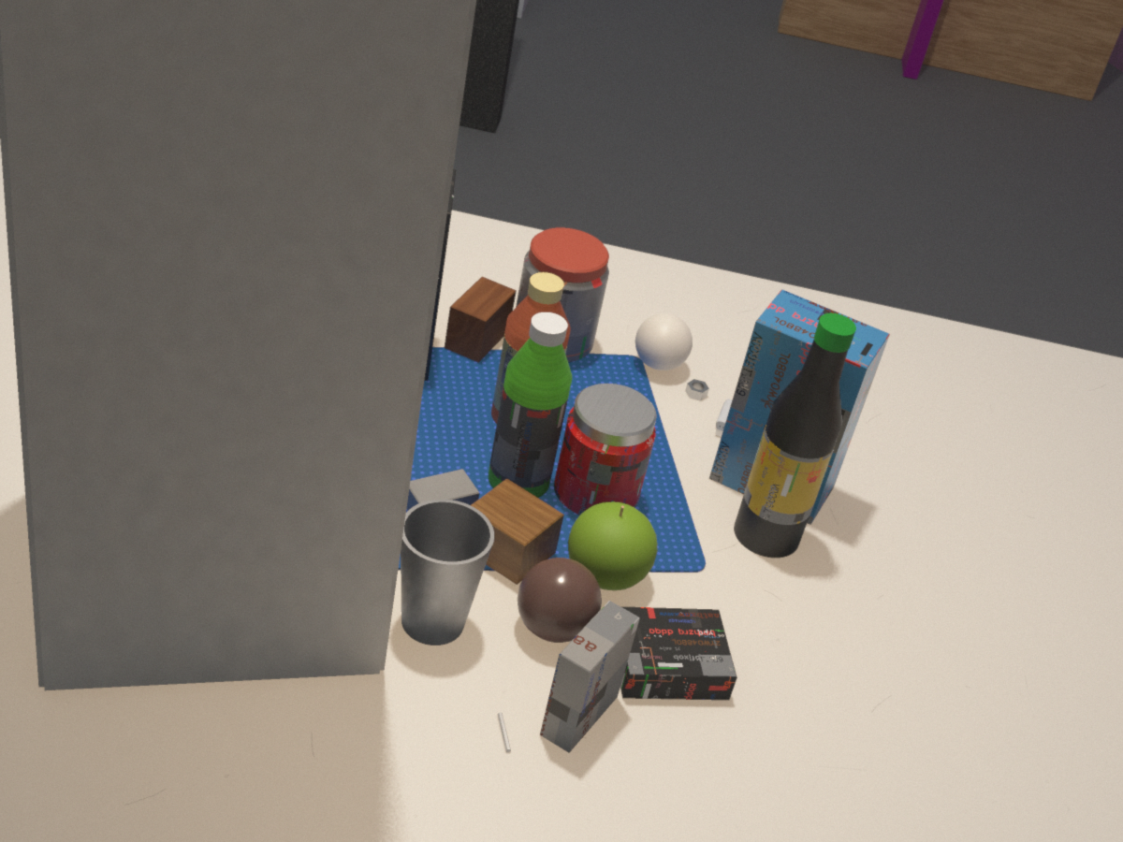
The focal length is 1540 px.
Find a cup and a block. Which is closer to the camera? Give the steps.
Cup: at (440, 583), depth ≈ 114.4 cm
Block: at (479, 319), depth ≈ 145.9 cm
Compare the depths: 114.4 < 145.9
Closer to the camera: cup
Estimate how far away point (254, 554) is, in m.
1.057
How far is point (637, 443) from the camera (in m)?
1.290
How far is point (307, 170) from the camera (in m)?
0.875
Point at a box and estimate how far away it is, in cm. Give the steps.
Pixel: (678, 656)
Edges: (677, 699), (679, 608)
Size in the image = √((679 − 677)² + (699 − 608)²) = 91 px
Actual size ≈ 7.6 cm
Distance = focal length × actual size / size in the image = 1540 × 7.6 / 91 = 128.6 cm
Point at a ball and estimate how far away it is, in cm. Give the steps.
Pixel: (558, 599)
Edges: (528, 629), (586, 567)
Size in the image = √((586 − 528)² + (629 − 567)²) = 85 px
Actual size ≈ 6.5 cm
Distance = focal length × actual size / size in the image = 1540 × 6.5 / 85 = 117.8 cm
